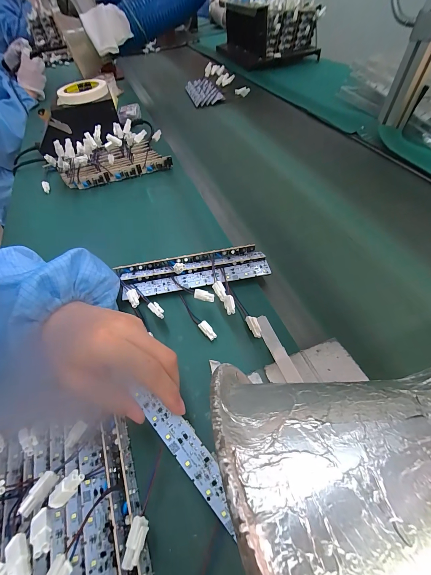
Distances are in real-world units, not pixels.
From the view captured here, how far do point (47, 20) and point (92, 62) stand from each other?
1.121m

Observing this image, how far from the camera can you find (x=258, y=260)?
34.9 centimetres

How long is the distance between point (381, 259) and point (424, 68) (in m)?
0.413

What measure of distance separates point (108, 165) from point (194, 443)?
502mm

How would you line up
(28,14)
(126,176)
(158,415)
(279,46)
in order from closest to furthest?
1. (158,415)
2. (126,176)
3. (279,46)
4. (28,14)

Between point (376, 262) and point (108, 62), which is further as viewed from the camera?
point (108, 62)

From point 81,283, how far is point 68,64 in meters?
1.543

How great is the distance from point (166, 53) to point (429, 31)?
1278 mm

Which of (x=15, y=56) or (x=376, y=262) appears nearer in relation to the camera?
(x=376, y=262)

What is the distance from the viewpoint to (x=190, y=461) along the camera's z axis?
0.665 ft

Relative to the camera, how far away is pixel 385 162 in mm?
509

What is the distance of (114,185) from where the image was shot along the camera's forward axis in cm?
50.9

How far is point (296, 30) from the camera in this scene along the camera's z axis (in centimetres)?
90.5

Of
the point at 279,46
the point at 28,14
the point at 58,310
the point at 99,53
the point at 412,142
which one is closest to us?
the point at 58,310

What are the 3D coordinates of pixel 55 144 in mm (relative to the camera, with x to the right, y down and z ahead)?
(-275, -244, 426)

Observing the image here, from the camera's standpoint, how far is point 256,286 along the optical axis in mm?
339

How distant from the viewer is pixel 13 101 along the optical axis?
31.82 inches

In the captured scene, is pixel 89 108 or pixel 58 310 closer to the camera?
pixel 58 310

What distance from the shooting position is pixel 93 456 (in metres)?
0.227

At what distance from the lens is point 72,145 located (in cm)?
44.7

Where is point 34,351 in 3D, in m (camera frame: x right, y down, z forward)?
(-0.183, 0.065, 0.259)

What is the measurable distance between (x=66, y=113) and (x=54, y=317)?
1.684ft

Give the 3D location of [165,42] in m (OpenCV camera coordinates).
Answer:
(-0.243, -1.178, 1.200)
